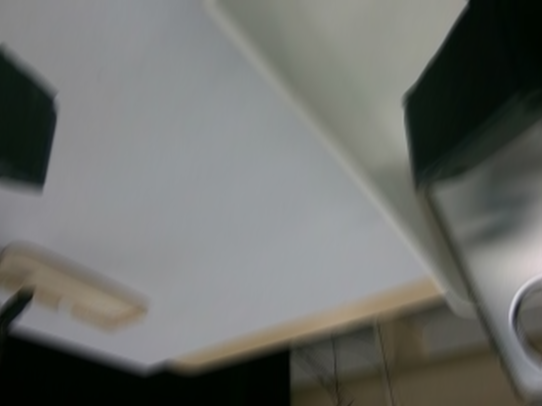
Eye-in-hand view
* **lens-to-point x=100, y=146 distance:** 265 mm
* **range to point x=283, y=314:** 462 mm
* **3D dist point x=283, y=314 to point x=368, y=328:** 1679 mm
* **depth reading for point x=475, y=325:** 2032 mm
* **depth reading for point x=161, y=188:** 298 mm
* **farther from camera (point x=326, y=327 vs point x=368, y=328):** Point x=368, y=328
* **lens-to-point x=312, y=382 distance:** 1685 mm
